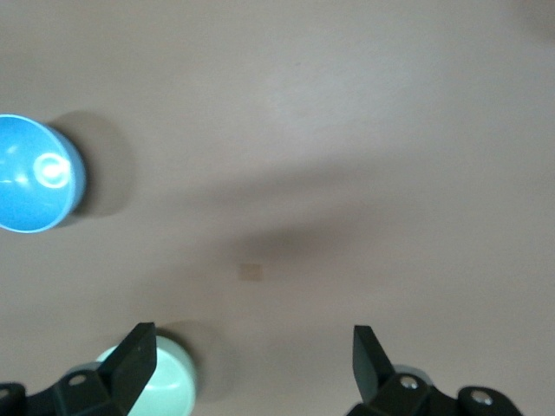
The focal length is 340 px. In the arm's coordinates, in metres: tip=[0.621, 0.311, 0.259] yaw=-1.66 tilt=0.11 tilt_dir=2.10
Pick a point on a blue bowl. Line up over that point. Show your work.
Blue bowl: pixel (41, 165)
Spot straight below the gripper: (288, 219)
Error right in the picture ≈ -0.305 m
Error up in the picture ≈ 0.069 m
Picture right, in the arm's axes = (cos(yaw), sin(yaw)) = (cos(-1.66), sin(-1.66)) = (-0.089, -0.996)
Picture up, in the arm's axes = (-sin(yaw), cos(yaw)) = (0.996, -0.089)
Move = error right * picture right + error up * picture up = -0.305 * (-0.089, -0.996) + 0.069 * (0.996, -0.089) = (0.096, 0.298) m
Target = tip + move = (0.621, 0.311) + (0.096, 0.298) = (0.717, 0.609) m
Distance to move = sqrt(0.096^2 + 0.298^2) = 0.313 m
Lined up already (within 0.02 m)? 0.313 >= 0.02, so no
